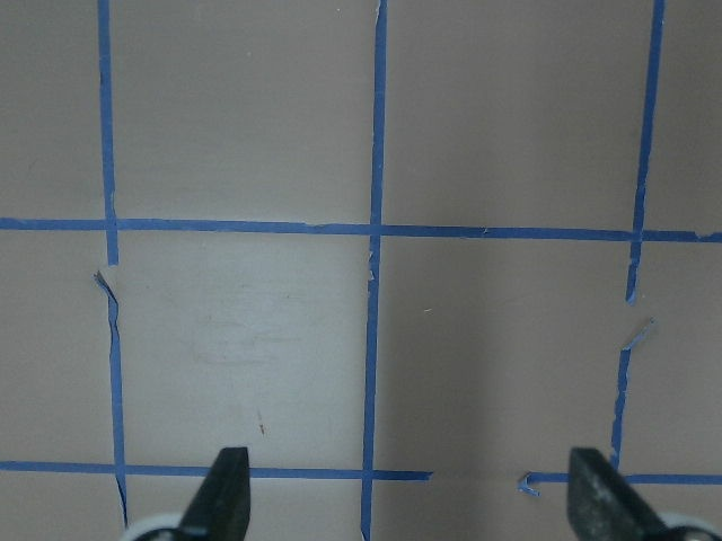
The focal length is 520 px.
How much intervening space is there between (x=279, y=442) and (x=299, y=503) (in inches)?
2.60

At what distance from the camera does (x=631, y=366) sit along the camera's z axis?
1.639 feet

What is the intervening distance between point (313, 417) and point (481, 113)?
32.3cm

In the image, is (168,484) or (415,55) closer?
(415,55)

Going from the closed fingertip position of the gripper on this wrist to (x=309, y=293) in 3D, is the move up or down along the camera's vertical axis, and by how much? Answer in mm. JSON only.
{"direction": "up", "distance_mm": 38}

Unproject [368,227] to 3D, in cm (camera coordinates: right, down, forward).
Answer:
(0.4, -4.2, 48.0)

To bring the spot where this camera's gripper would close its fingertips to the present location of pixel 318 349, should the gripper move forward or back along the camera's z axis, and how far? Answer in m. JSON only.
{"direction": "forward", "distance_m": 0.335}

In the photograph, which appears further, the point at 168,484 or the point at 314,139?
the point at 168,484

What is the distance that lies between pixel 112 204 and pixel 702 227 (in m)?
0.542

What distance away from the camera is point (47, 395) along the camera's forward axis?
0.498 meters

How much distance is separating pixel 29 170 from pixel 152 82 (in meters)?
0.138

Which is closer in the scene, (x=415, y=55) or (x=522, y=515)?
(x=415, y=55)

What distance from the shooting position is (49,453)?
0.506 meters

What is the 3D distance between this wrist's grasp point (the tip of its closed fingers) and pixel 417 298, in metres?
0.333

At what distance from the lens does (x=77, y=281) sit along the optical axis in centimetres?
48.4

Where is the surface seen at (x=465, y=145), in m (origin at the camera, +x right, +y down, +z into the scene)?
(0.091, -0.114, 0.471)

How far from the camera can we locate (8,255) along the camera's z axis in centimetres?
48.0

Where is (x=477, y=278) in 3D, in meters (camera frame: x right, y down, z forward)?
(0.106, 0.006, 0.487)

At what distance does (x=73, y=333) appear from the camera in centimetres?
49.1

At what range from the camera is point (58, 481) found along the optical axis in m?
0.510

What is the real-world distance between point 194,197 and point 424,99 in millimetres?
225

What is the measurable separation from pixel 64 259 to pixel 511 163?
418mm

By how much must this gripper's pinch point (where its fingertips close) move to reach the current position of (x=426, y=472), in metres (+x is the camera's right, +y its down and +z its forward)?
(0.049, 0.139, 0.352)

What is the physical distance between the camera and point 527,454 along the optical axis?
0.510 m

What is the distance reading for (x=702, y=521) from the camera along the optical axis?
0.520 meters
